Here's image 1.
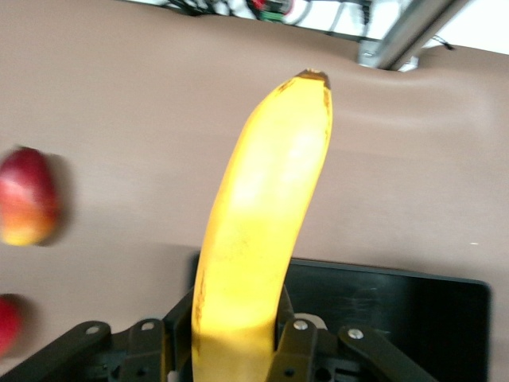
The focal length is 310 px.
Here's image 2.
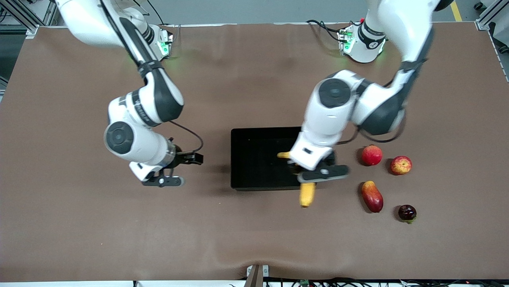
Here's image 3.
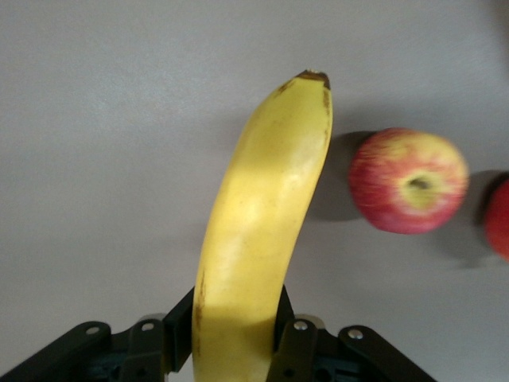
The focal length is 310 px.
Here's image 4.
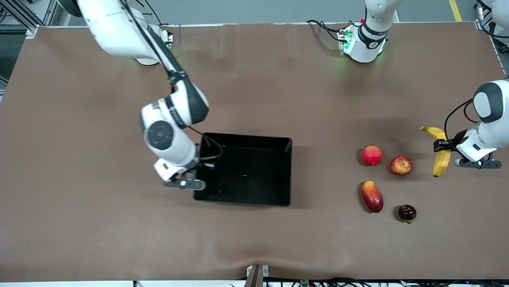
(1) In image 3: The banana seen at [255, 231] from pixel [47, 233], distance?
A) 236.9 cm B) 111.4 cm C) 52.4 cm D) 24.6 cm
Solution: D) 24.6 cm
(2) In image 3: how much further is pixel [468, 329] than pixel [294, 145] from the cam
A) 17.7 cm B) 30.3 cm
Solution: A) 17.7 cm
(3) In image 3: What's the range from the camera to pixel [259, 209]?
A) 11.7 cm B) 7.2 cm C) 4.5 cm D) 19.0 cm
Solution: A) 11.7 cm
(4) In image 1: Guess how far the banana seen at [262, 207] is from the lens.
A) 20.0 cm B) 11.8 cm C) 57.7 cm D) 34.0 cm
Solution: B) 11.8 cm
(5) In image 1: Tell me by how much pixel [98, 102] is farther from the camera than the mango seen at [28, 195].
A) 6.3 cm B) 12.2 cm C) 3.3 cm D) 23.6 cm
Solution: A) 6.3 cm
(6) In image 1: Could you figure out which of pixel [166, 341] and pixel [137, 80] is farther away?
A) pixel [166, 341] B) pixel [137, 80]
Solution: B) pixel [137, 80]
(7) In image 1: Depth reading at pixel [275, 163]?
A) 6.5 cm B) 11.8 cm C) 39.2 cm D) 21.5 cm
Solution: B) 11.8 cm
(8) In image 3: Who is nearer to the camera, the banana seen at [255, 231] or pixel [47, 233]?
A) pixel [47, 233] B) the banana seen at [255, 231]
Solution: B) the banana seen at [255, 231]
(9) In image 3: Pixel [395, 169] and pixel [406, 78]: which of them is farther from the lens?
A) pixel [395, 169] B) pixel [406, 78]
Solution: B) pixel [406, 78]
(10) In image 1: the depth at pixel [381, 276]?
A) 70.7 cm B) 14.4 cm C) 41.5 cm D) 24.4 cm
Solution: C) 41.5 cm
